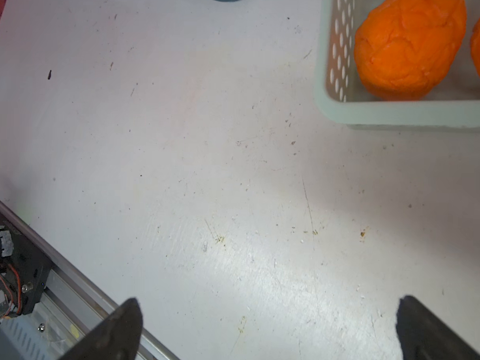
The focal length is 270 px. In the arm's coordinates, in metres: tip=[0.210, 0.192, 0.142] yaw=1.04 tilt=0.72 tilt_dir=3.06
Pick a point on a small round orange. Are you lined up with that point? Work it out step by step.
Small round orange: at (409, 35)
Where the gripper would land if it went straight down: (331, 256)
Error right in the picture ~ 0.061 m
Error up in the picture ~ 0.132 m
Picture right, in the arm's axes = (cos(yaw), sin(yaw)) = (cos(1.04), sin(1.04)) = (0.506, 0.862)
Picture up, in the arm's axes = (-sin(yaw), cos(yaw)) = (-0.862, 0.506)
Move = error right * picture right + error up * picture up = 0.061 * (0.506, 0.862) + 0.132 * (-0.862, 0.506) = (-0.083, 0.119) m
Goal = tip + move = (0.210, 0.192) + (-0.083, 0.119) = (0.127, 0.311) m
Length of the move = sqrt((-0.083)**2 + 0.119**2) = 0.145 m
Lined up (within 0.02 m)? 0.145 >= 0.02, so no
